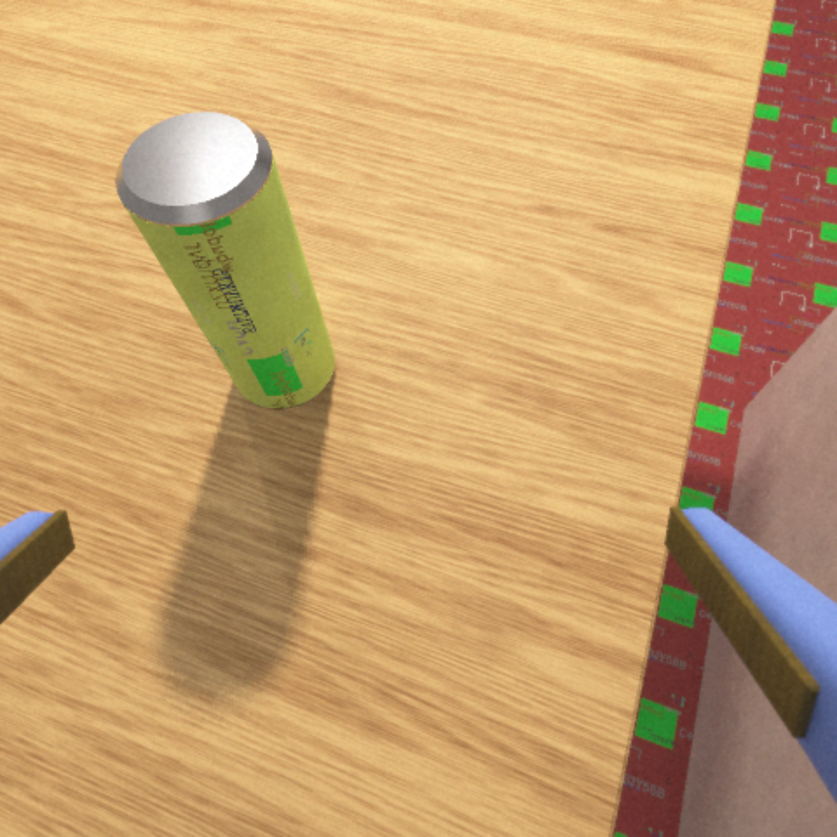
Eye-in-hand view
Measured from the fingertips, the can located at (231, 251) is 5.6 inches away.
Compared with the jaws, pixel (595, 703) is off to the right.
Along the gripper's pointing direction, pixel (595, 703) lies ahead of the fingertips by 3.8 inches.
